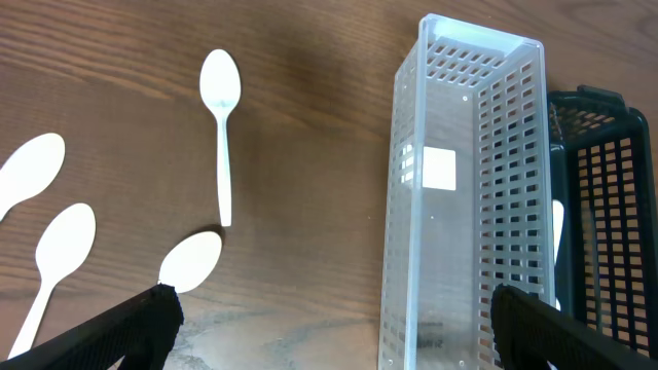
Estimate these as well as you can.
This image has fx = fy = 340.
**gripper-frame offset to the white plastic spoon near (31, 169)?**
25.5 cm to the left, then 3.9 cm down, then 18.7 cm forward

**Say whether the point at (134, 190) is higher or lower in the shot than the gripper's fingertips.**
Higher

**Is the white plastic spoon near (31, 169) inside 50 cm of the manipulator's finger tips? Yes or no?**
Yes

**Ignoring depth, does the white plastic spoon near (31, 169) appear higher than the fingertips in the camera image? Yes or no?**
Yes

